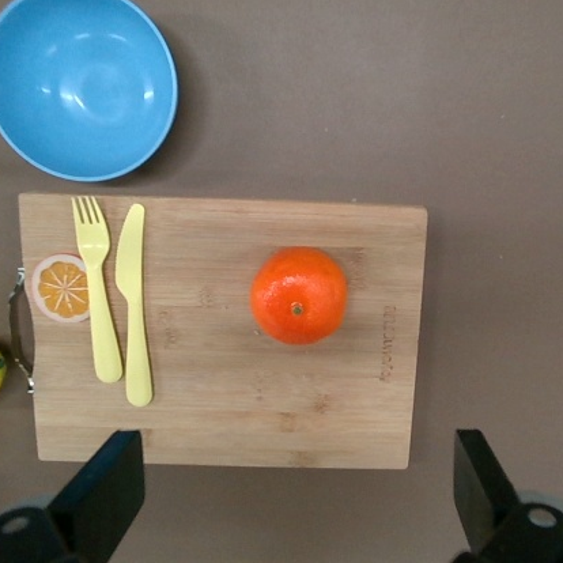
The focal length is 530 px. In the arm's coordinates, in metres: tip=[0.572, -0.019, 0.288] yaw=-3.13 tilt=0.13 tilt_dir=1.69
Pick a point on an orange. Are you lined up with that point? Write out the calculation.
Orange: at (299, 284)
Going straight down, the gripper lands at: (314, 255)
Offset right in the image: about -0.011 m
Offset up in the image: about -0.017 m
Image right, in the arm's axes = (cos(yaw), sin(yaw)) = (cos(-3.13), sin(-3.13)) = (-1.000, -0.012)
Image up, in the arm's axes = (-sin(yaw), cos(yaw)) = (0.012, -1.000)
Move = offset right * image right + offset up * image up = -0.011 * (-1.000, -0.012) + (-0.017) * (0.012, -1.000) = (0.011, 0.017) m
New position = tip + move = (0.572, -0.019) + (0.011, 0.017) = (0.583, -0.002) m
Distance to move = sqrt(0.011^2 + 0.017^2) = 0.02025 m
Lined up (within 0.02 m)? 0.02025 >= 0.02, so no
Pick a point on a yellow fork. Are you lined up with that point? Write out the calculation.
Yellow fork: at (91, 230)
Going straight down, the gripper lands at: (314, 255)
Offset right in the image: about -0.179 m
Offset up in the image: about 0.018 m
Image right, in the arm's axes = (cos(yaw), sin(yaw)) = (cos(-3.13), sin(-3.13)) = (-1.000, -0.012)
Image up, in the arm's axes = (-sin(yaw), cos(yaw)) = (0.012, -1.000)
Move = offset right * image right + offset up * image up = -0.179 * (-1.000, -0.012) + 0.018 * (0.012, -1.000) = (0.179, -0.016) m
New position = tip + move = (0.572, -0.019) + (0.179, -0.016) = (0.751, -0.035) m
Distance to move = sqrt(0.179^2 + (-0.016)^2) = 0.180 m
Lined up (within 0.02 m)? 0.180 >= 0.02, so no
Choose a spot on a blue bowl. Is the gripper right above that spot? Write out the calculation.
Blue bowl: at (79, 80)
Going straight down, the gripper lands at: (314, 255)
Offset right in the image: about -0.179 m
Offset up in the image: about 0.134 m
Image right, in the arm's axes = (cos(yaw), sin(yaw)) = (cos(-3.13), sin(-3.13)) = (-1.000, -0.012)
Image up, in the arm's axes = (-sin(yaw), cos(yaw)) = (0.012, -1.000)
Move = offset right * image right + offset up * image up = -0.179 * (-1.000, -0.012) + 0.134 * (0.012, -1.000) = (0.181, -0.132) m
New position = tip + move = (0.572, -0.019) + (0.181, -0.132) = (0.753, -0.151) m
Distance to move = sqrt(0.181^2 + (-0.132)^2) = 0.224 m
Lined up (within 0.02 m)? 0.224 >= 0.02, so no
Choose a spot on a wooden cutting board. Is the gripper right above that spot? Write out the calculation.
Wooden cutting board: at (242, 399)
Going straight down, the gripper lands at: (314, 255)
Offset right in the image: about -0.068 m
Offset up in the image: about -0.135 m
Image right, in the arm's axes = (cos(yaw), sin(yaw)) = (cos(-3.13), sin(-3.13)) = (-1.000, -0.012)
Image up, in the arm's axes = (-sin(yaw), cos(yaw)) = (0.012, -1.000)
Move = offset right * image right + offset up * image up = -0.068 * (-1.000, -0.012) + (-0.135) * (0.012, -1.000) = (0.066, 0.136) m
New position = tip + move = (0.572, -0.019) + (0.066, 0.136) = (0.638, 0.117) m
Distance to move = sqrt(0.066^2 + 0.136^2) = 0.151 m
Lined up (within 0.02 m)? 0.151 >= 0.02, so no
